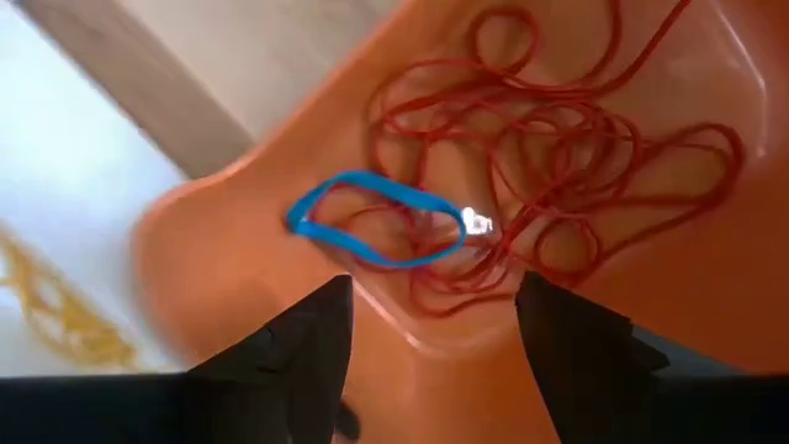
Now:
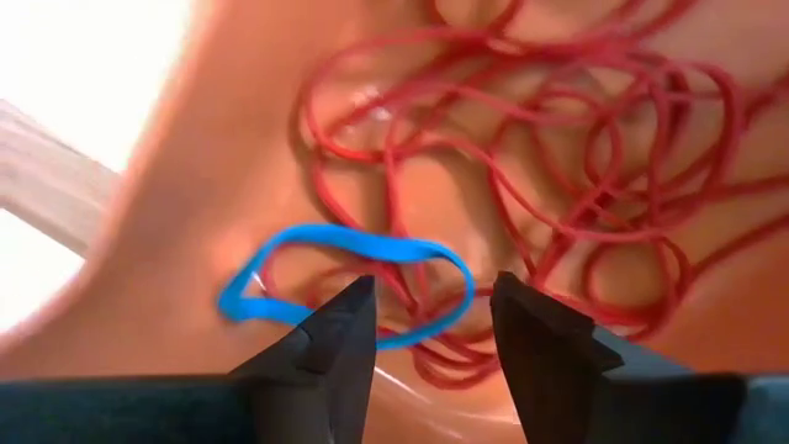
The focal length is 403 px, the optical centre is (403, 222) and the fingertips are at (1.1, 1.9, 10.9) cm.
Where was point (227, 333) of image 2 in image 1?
[284, 240]
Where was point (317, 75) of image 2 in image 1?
[395, 76]
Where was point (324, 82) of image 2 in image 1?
[399, 81]
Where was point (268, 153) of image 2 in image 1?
[346, 120]
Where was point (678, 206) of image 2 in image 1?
[598, 207]
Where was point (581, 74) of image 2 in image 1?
[555, 110]
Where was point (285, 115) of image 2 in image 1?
[365, 97]
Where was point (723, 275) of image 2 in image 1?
[620, 258]
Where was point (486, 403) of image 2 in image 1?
[458, 333]
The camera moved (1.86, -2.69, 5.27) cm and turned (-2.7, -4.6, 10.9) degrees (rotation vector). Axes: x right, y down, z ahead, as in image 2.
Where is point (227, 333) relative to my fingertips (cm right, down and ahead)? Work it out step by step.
In image 1: (284, 240)
Lens distortion: small
Without the rotation = (284, 240) rotated by (2.7, 4.6, -10.9) degrees = (322, 240)
Disparity in x = 322 - 227 = 95 px
Pixels from centre = 322 - 403 = -81 px
Depth = (focal length * move right - pixels from centre * move ahead) / disparity = (403 * 1.86 - (-81) * 5.27) / 95 = (749.58 - (-426.87)) / 95 = 1176.45 / 95 = 12.4 cm
Right of the camera = (x - centre x) * depth / focal length = (227 - 403) * 12.4 / 403 = -5.4 cm
Down from the camera = (y - centre y) * depth / focal length = (333 - 222) * 12.4 / 403 = 3.4 cm
From the fingertips = (right, down, depth) - fingertips = (-5.4, 3.4, 12.4) - (1.1, 1.9, 10.9) = (-6.5, 1.5, 1.5) cm
Between the fingers? no
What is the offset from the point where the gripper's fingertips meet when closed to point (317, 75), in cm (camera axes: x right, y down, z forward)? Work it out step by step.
In image 1: (395, 76)
Lens distortion: small
Without the rotation = (395, 76) rotated by (2.7, 4.6, -10.9) degrees = (398, 56)
Disparity in x = 398 - 317 = 81 px
Pixels from centre = 398 - 403 = -5 px
Depth = (focal length * move right - pixels from centre * move ahead) / disparity = (403 * 1.86 - (-5) * 5.27) / 81 = (749.58 - (-26.35)) / 81 = 775.93 / 81 = 9.6 cm
Right of the camera = (x - centre x) * depth / focal length = (317 - 403) * 9.6 / 403 = -2.0 cm
Down from the camera = (y - centre y) * depth / focal length = (75 - 222) * 9.6 / 403 = -3.5 cm
From the fingertips = (right, down, depth) - fingertips = (-2.0, -3.5, 9.6) - (1.1, 1.9, 10.9) = (-3.1, -5.4, -1.3) cm
Between the fingers? no
